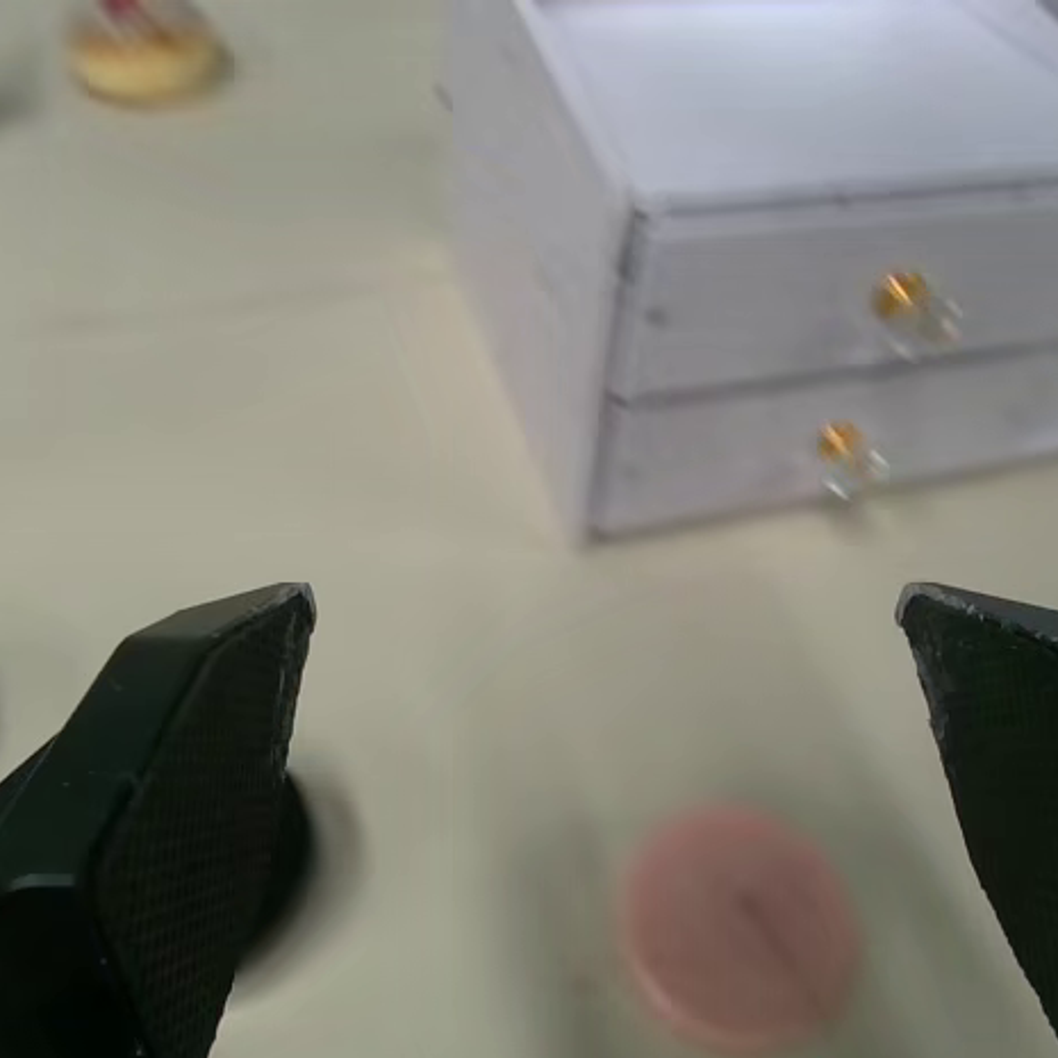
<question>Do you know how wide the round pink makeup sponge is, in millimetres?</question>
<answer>53</answer>
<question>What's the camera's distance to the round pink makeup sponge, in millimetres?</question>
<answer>201</answer>
